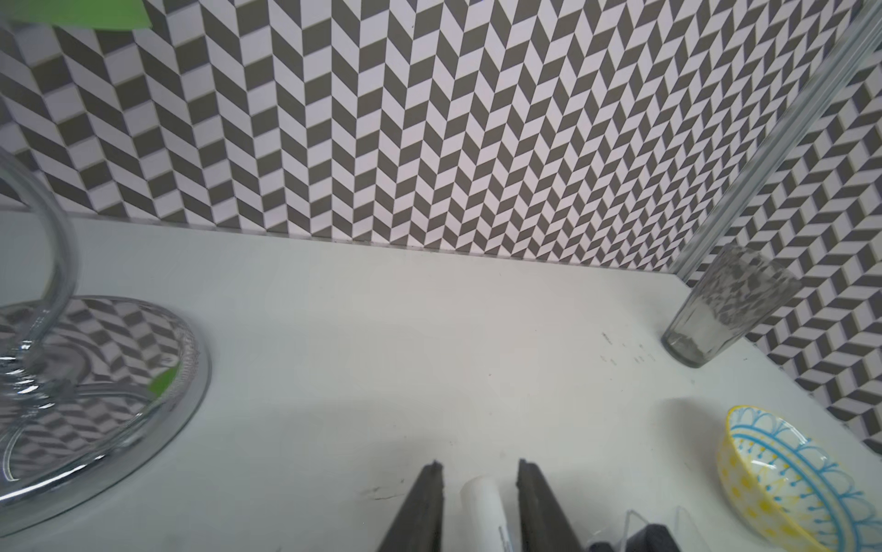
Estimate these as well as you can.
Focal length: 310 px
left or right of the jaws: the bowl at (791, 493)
right

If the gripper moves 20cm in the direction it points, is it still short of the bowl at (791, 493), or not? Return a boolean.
false

